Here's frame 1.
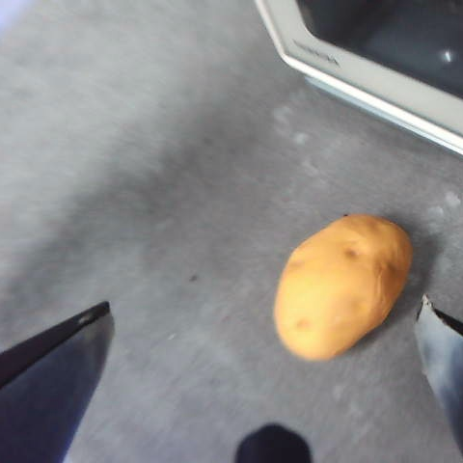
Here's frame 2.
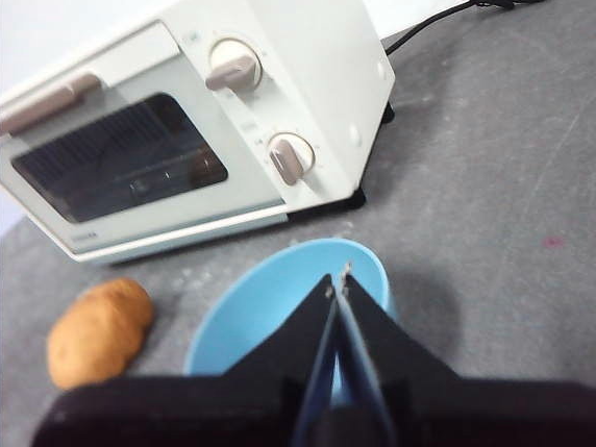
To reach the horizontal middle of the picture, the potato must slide right.
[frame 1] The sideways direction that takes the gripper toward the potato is right.
